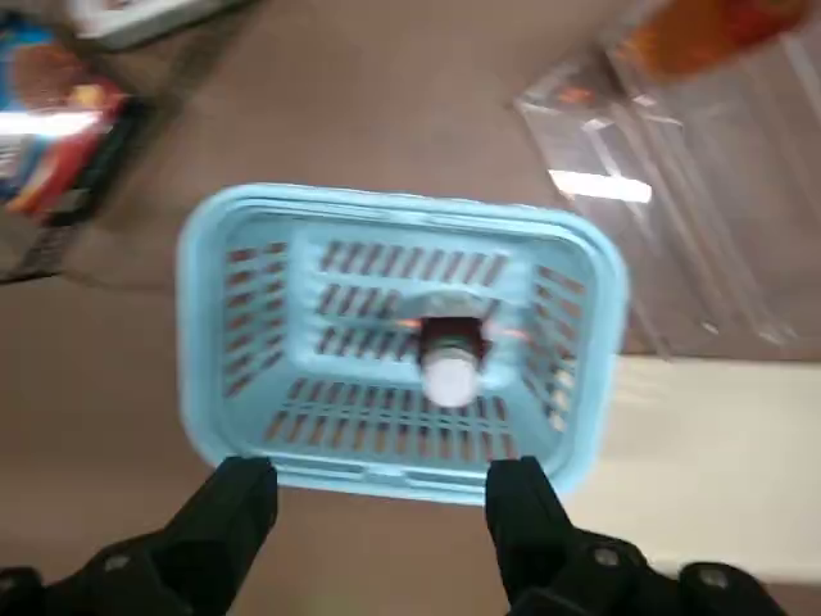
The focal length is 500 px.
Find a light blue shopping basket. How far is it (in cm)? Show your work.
Location: (205, 320)
Edge pixels: (176, 324), (613, 366)
Span in pixels = sqrt((613 - 176)^2 + (366 - 324)^2) = 439 px
Physical span: about 32.5 cm
Distance = focal length * physical span / span in pixels = 500 * 32.5 / 439 = 37.0 cm
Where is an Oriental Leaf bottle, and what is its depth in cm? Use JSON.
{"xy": [448, 363], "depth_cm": 34.5}
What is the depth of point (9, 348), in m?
0.575
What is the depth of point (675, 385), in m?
0.548
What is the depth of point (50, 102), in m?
0.454
